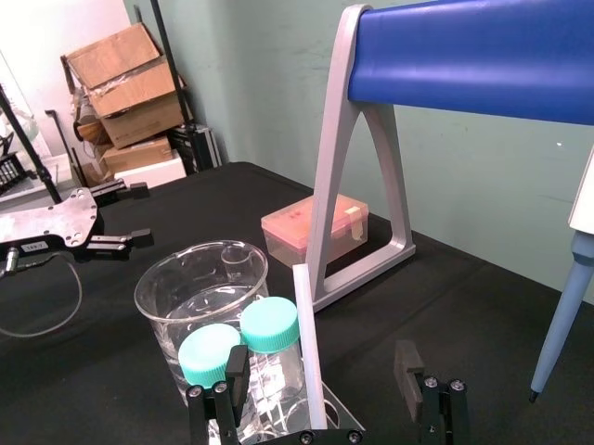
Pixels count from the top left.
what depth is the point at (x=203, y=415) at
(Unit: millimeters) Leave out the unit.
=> 143
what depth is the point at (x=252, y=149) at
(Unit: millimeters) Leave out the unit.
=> 1505
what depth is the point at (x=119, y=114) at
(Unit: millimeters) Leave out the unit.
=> 1678
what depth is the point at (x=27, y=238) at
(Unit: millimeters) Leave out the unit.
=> 355
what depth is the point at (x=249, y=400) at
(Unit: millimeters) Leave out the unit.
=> 209
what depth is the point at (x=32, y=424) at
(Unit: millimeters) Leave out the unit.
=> 312
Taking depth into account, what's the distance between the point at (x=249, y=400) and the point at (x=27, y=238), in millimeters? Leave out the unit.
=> 293
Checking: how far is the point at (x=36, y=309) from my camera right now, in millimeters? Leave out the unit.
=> 458
